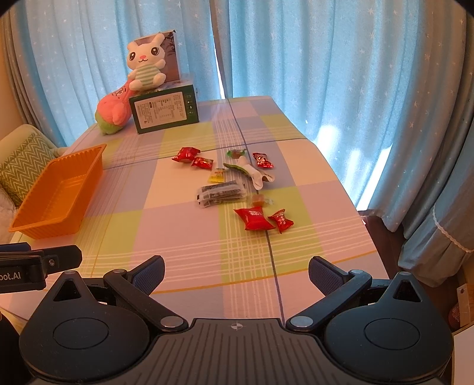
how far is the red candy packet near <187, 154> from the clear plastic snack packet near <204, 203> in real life Around 14.7 cm.
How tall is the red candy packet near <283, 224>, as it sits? I'd say 1.9 cm.
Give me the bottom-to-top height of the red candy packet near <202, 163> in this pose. Its top is 1.7 cm up.
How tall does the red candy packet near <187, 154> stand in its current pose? Its top is 3.0 cm up.
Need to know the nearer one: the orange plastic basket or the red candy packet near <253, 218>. It's the red candy packet.
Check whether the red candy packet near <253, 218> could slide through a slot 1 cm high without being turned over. No
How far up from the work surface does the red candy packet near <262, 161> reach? Its top is 1.6 cm up.
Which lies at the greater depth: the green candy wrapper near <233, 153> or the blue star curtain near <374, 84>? The farther one is the blue star curtain.
